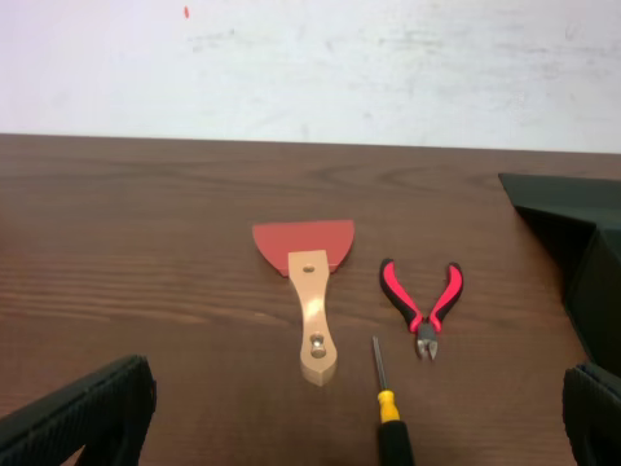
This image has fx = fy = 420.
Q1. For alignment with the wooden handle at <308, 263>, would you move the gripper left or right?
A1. The side of the gripper that the wooden handle at <308, 263> is on is the left.

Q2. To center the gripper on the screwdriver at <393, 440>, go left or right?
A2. To bring the tool in line with the screwdriver at <393, 440>, nudge it right.

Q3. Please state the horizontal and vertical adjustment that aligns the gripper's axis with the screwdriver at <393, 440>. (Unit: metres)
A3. The in-plane displacement from the gripper axis to the screwdriver at <393, 440> amounts to 0.019 metres to the right and 0.139 metres down.

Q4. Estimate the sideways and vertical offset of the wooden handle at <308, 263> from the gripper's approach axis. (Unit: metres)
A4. To line the gripper up with the wooden handle at <308, 263> in its own frame, it should move 0.045 metres to the left and 0.111 metres down.

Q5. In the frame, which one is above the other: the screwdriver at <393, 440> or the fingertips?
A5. The fingertips appear above the screwdriver at <393, 440> in the frame.

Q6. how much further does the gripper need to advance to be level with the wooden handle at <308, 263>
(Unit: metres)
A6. The approach-axis offset between the TCP and the wooden handle at <308, 263> is 0.244 metres.

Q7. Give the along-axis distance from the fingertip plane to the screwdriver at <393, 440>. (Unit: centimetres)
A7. The fingertips would draw level with the screwdriver at <393, 440> after a forward move of 9.2 centimetres.

